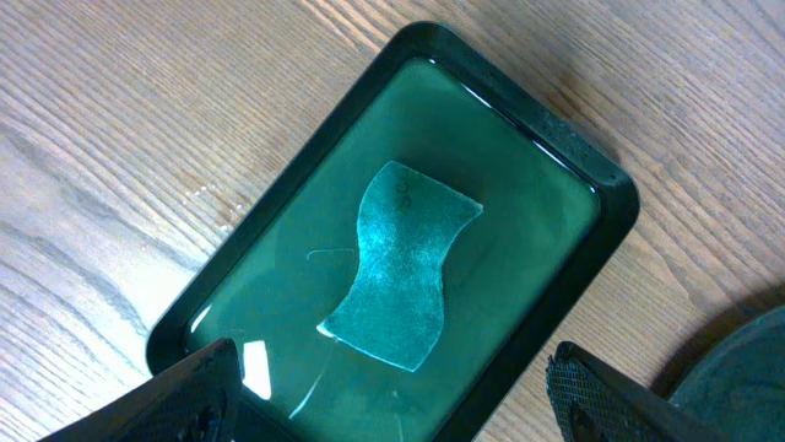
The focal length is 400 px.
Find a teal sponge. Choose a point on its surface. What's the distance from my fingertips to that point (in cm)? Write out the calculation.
Where the fingertips would meet: at (391, 362), depth: about 9.5 cm
Teal sponge: at (402, 265), depth: about 24.2 cm
Ahead = object depth - fingertip depth = 24.2 - 9.5 = 14.7 cm
Right of the fingertips: about 0.6 cm
Down from the fingertips: about -0.7 cm
Total distance = sqrt(ahead^2 + right^2 + down^2) = sqrt(14.7^2 + 0.6^2 + (-0.7)^2) = 14.7 cm
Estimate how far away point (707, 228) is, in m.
0.29
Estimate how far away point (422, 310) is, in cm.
24.6
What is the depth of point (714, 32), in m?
0.29
